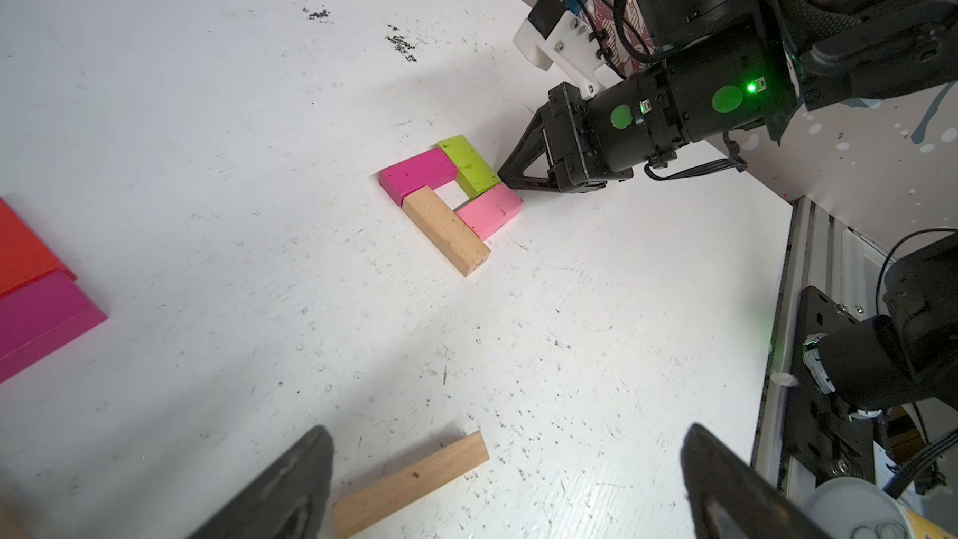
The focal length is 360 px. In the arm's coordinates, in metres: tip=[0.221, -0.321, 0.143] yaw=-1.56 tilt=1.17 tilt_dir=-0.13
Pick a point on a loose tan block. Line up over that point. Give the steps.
Loose tan block: pixel (408, 482)
Spot straight below the gripper: (436, 488)
Error right in the image ≈ -0.013 m
Error up in the image ≈ 0.001 m
Image right, in the arm's axes = (cos(yaw), sin(yaw)) = (cos(-1.56), sin(-1.56)) = (0.011, -1.000)
Image up, in the arm's axes = (-sin(yaw), cos(yaw)) = (1.000, 0.011)
Move = error right × image right + error up × image up = -0.013 × (0.011, -1.000) + 0.001 × (1.000, 0.011) = (0.001, 0.013) m
New position = tip + move = (0.221, -0.321) + (0.001, 0.013) = (0.222, -0.308) m
Length of the move = √(0.001² + 0.013²) = 0.013 m
Lined up to begin with (within 0.02 m)? 0.013 < 0.02, so yes
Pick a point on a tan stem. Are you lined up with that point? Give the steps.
Tan stem: pixel (447, 230)
Spot straight below the gripper: (436, 488)
Error right in the image ≈ -0.008 m (as if seen from straight overhead; perspective puts the point's pixel right of the landing spot)
Error up in the image ≈ 0.156 m
Image right, in the arm's axes = (cos(yaw), sin(yaw)) = (cos(-1.56), sin(-1.56)) = (0.011, -1.000)
Image up, in the arm's axes = (-sin(yaw), cos(yaw)) = (1.000, 0.011)
Move = error right × image right + error up × image up = -0.008 × (0.011, -1.000) + 0.156 × (1.000, 0.011) = (0.156, 0.010) m
New position = tip + move = (0.221, -0.321) + (0.156, 0.010) = (0.377, -0.311) m
Length of the move = √(0.156² + 0.010²) = 0.156 m
Lined up (within 0.02 m)? 0.156 ≥ 0.02, so no
